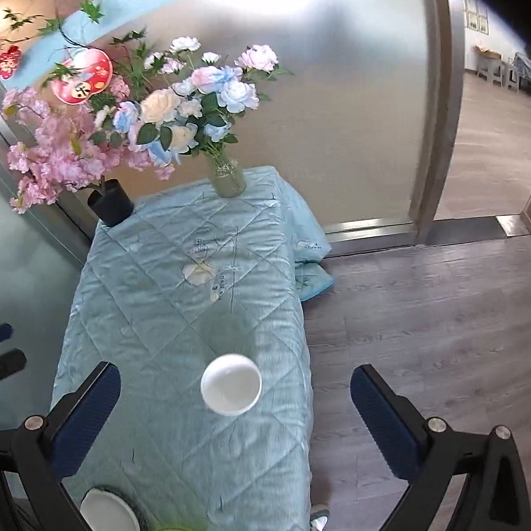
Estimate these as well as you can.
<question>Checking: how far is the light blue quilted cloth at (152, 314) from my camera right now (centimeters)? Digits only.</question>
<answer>54.4</answer>
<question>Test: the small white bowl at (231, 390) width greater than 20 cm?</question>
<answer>nope</answer>
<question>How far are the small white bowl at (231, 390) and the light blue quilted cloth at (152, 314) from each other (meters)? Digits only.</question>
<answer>0.241</answer>
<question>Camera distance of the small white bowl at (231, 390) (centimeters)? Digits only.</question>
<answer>40.2</answer>
